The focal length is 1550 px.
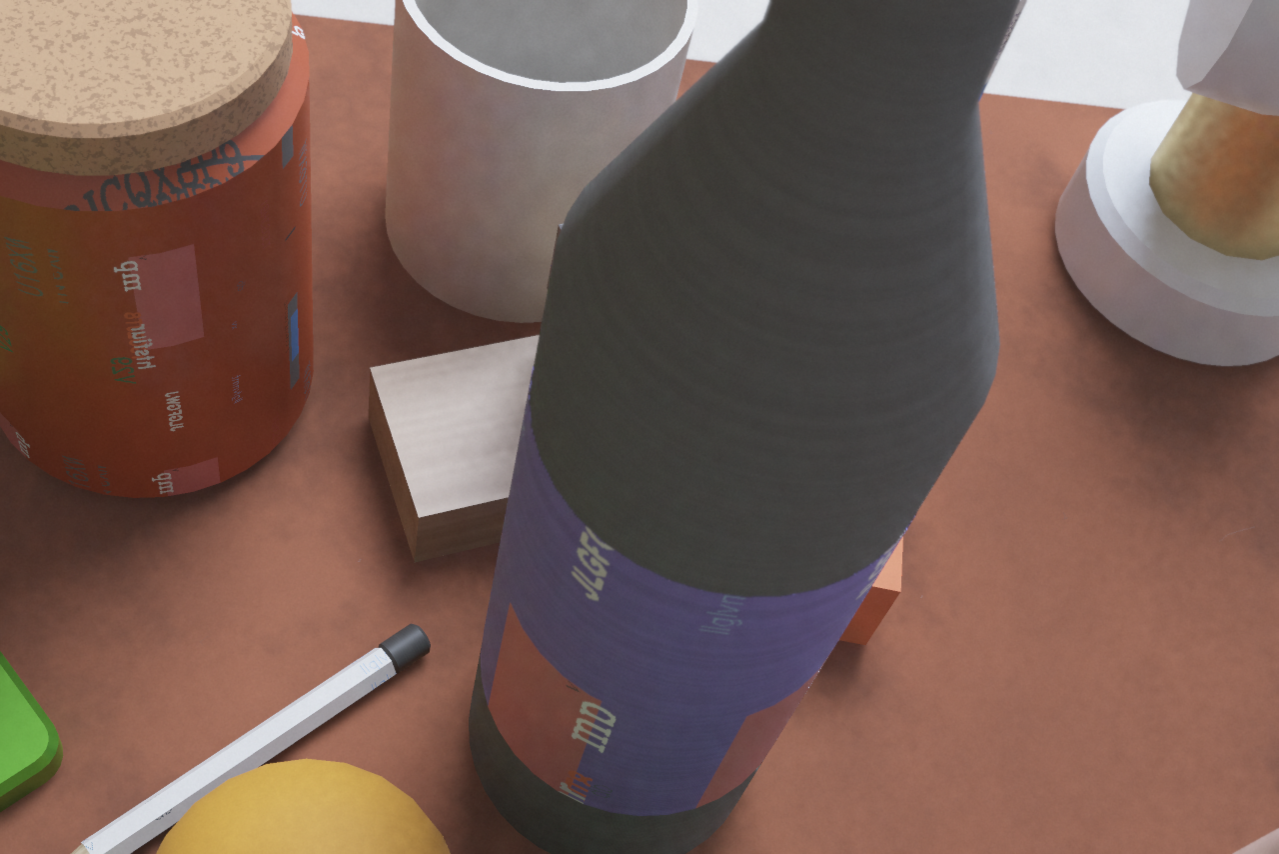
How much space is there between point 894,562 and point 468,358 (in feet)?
0.430

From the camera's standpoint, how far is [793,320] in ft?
0.728

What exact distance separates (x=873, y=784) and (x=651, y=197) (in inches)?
9.18

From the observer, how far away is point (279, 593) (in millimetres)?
417

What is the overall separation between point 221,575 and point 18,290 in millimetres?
102

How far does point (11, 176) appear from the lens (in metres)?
0.321

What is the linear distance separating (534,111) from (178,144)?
11.0cm

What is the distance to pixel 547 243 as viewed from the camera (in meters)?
0.449

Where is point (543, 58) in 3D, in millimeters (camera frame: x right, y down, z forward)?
(-31, -117, 494)

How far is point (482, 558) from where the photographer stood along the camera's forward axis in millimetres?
433

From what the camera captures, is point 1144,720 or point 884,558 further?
point 1144,720

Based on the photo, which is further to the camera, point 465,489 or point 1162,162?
point 1162,162

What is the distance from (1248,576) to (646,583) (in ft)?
0.898

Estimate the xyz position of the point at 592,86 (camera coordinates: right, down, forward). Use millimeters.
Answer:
(-12, -88, 401)

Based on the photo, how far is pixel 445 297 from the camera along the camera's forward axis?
0.477 m

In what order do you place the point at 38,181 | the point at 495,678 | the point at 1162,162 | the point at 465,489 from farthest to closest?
1. the point at 1162,162
2. the point at 465,489
3. the point at 495,678
4. the point at 38,181

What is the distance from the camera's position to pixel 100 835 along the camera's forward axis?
0.366m

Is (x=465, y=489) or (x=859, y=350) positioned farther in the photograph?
(x=465, y=489)

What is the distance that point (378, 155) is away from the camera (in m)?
0.507

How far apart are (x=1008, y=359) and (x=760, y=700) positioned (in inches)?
8.99

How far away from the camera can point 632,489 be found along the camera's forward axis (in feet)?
0.826

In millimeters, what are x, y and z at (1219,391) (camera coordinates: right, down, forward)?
(191, -12, 511)

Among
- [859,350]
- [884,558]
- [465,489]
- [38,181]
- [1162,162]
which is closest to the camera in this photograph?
[859,350]
